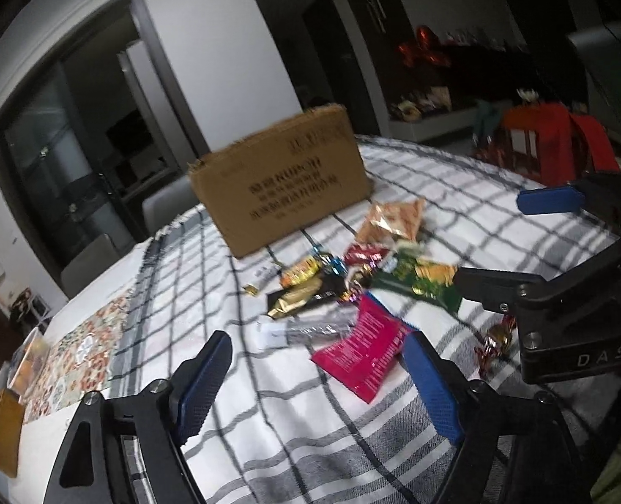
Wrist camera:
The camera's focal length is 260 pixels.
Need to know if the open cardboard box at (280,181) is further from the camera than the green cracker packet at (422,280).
Yes
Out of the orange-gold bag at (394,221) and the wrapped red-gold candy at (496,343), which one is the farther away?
orange-gold bag
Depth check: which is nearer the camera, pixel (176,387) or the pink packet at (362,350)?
pixel (176,387)
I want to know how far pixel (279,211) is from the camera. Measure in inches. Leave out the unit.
14.5
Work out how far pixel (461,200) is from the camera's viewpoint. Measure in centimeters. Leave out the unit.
31.3
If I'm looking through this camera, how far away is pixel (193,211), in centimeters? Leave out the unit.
75.3
